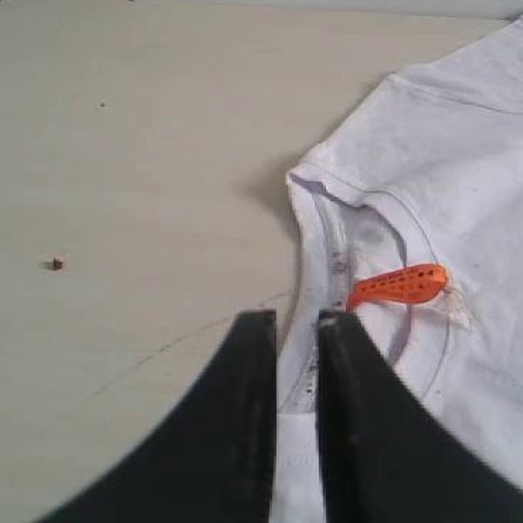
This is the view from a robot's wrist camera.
**Question:** Find the collar and give the pixel.
**Answer:** 322,214

**Question:** Where's the white T-shirt at 510,150 relative to the claw, left or right?
**Answer:** Right

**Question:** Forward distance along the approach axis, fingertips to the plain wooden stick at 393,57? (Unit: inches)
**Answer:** I can't spot any plain wooden stick.

